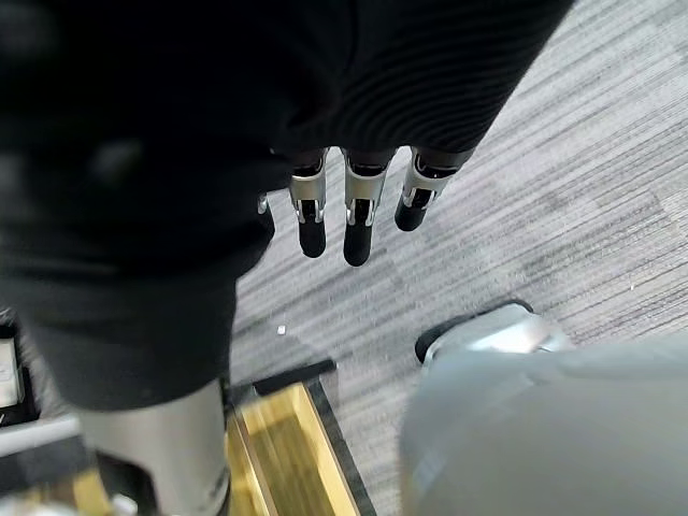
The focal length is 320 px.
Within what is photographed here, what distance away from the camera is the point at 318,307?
59.4 cm

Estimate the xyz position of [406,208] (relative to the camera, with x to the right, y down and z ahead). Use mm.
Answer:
(35, -30, 155)

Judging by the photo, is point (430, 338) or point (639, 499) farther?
point (430, 338)

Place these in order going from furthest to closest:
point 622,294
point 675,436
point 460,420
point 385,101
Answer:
point 622,294 > point 460,420 > point 675,436 > point 385,101

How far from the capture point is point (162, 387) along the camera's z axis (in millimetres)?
55

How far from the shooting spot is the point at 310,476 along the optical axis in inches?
18.02

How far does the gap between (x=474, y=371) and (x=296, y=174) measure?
6.64 inches

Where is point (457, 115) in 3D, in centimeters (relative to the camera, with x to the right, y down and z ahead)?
(2.9, -3.7, 7.7)

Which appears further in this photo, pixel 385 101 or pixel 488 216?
pixel 488 216

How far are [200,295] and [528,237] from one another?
0.549 m

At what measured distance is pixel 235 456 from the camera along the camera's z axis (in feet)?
1.087

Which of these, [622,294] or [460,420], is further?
[622,294]

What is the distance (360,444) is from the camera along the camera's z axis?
0.543 m

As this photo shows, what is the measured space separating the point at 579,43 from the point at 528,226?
0.993 feet

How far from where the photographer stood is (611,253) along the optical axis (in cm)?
46.3

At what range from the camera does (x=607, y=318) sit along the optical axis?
1.496ft

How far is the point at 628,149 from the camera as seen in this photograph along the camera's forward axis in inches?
18.43

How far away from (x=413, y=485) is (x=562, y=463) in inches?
3.52

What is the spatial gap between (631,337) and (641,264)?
10.2 cm

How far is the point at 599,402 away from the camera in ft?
0.504

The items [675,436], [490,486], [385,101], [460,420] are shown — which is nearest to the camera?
[385,101]

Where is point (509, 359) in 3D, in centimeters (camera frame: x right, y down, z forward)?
(11.5, 5.9, 21.2)

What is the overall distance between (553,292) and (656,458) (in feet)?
1.494
